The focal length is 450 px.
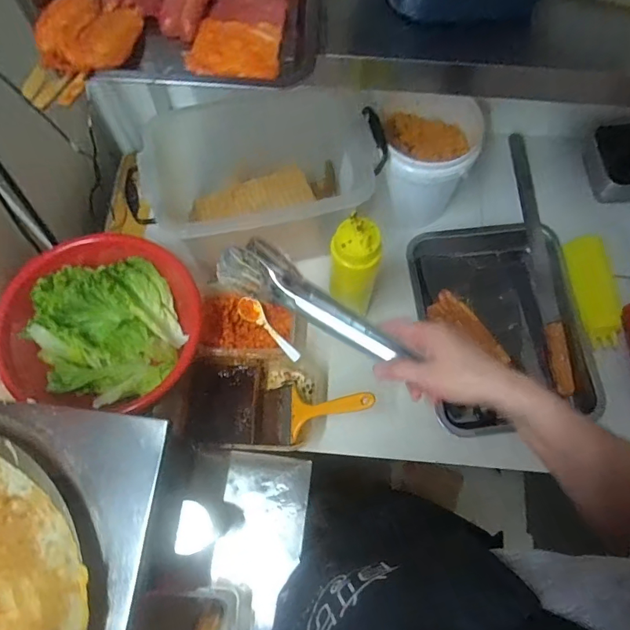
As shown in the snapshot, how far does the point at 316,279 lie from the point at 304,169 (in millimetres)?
208

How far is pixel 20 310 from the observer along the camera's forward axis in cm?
67.5

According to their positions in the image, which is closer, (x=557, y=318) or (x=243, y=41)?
(x=243, y=41)

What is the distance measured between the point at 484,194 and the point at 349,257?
39.6 centimetres

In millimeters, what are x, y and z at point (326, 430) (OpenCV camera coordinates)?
(17, 185, 681)

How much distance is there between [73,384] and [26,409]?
0.166m

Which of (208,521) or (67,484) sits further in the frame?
(208,521)

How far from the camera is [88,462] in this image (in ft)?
1.579

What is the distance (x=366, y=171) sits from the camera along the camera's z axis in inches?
27.92

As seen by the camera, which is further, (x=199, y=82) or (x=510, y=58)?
(x=510, y=58)

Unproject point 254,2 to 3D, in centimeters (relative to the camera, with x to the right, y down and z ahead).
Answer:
(-6.4, -31.8, 52.9)

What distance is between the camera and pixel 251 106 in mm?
848

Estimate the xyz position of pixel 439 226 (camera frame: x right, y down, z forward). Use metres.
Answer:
(0.222, -0.150, 0.843)

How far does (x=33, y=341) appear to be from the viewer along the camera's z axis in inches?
26.63

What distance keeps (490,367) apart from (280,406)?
0.365 m

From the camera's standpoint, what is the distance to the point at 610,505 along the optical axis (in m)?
0.326

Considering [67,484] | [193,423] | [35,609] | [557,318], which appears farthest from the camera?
[557,318]

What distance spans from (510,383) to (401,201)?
1.573 ft

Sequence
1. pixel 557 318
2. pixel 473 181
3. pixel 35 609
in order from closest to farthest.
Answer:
pixel 35 609, pixel 557 318, pixel 473 181

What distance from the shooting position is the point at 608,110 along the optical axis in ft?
2.720

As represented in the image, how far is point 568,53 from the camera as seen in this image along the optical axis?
21.49 inches

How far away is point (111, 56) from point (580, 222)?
2.731 feet

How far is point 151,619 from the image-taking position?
52.8cm
